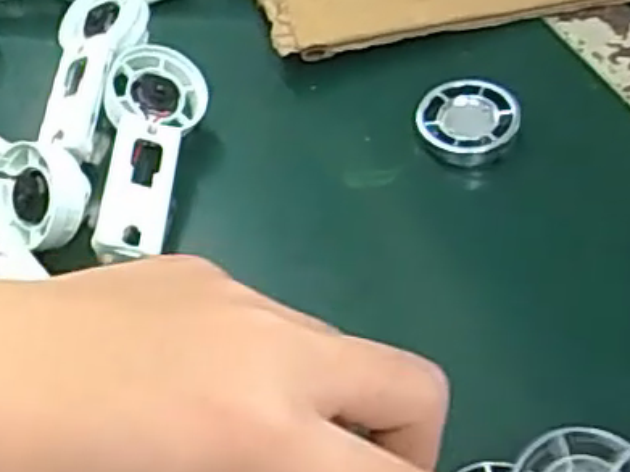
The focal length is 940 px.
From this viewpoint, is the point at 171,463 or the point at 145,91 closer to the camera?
the point at 171,463

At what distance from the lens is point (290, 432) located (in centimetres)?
20.9

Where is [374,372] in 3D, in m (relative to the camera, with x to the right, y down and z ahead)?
(0.015, 0.034, 0.238)

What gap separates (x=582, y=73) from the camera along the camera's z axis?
0.408m

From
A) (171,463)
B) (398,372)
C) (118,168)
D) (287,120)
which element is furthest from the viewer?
(287,120)

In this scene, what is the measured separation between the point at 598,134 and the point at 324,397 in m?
0.208

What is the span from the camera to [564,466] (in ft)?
0.853

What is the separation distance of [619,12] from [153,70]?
0.712 feet

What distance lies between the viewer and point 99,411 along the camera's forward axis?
0.209 metres

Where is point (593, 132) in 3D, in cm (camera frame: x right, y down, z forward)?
(11.2, -4.2, 38.3)

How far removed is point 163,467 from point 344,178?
18.4cm

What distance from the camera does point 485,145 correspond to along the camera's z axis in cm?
36.6

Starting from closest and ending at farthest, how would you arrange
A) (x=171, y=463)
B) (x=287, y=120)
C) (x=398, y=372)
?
(x=171, y=463)
(x=398, y=372)
(x=287, y=120)

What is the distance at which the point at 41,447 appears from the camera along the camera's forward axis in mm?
209

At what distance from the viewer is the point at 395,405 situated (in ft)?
0.792

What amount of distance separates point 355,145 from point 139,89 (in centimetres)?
8.9

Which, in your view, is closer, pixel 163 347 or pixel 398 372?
pixel 163 347

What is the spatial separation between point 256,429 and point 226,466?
1.0 centimetres

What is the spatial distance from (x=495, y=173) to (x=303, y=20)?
10.9 centimetres

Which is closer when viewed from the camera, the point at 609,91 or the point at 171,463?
the point at 171,463

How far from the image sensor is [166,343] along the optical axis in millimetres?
218

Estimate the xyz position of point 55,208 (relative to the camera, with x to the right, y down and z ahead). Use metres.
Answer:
(-0.093, -0.010, 0.332)

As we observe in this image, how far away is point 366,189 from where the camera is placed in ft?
1.203
